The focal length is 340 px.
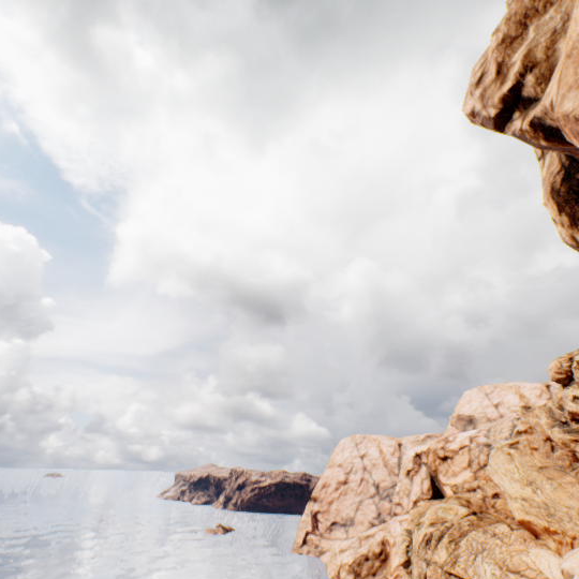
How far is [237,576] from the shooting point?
66868 millimetres

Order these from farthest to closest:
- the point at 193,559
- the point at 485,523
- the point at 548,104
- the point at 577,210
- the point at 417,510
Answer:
the point at 193,559, the point at 417,510, the point at 485,523, the point at 577,210, the point at 548,104

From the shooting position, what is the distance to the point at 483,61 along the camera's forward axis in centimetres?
863

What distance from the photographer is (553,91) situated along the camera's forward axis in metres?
5.05

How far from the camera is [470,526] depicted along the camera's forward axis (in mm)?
51479

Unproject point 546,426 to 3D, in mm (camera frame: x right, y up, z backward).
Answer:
(30436, -16283, -43412)

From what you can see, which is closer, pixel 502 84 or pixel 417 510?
pixel 502 84

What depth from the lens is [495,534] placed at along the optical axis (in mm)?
48305

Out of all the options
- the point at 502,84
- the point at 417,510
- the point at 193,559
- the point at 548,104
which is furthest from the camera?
the point at 193,559

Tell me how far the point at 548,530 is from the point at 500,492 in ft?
45.5

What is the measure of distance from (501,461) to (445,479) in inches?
810

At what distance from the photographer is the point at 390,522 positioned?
70696 millimetres

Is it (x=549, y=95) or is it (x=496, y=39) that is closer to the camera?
(x=549, y=95)

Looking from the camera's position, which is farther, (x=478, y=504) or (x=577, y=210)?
(x=478, y=504)

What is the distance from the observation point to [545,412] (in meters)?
45.2

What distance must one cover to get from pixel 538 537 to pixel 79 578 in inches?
2925

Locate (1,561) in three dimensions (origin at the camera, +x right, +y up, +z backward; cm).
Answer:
(-5934, -5561, -6790)

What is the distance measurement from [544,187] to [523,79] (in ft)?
11.8

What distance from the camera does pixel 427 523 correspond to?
54340 millimetres

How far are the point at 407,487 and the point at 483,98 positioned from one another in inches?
3409

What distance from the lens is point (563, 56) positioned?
525 centimetres

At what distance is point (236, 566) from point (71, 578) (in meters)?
31.1

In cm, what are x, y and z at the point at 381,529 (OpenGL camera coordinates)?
(1792, -4797, -7112)
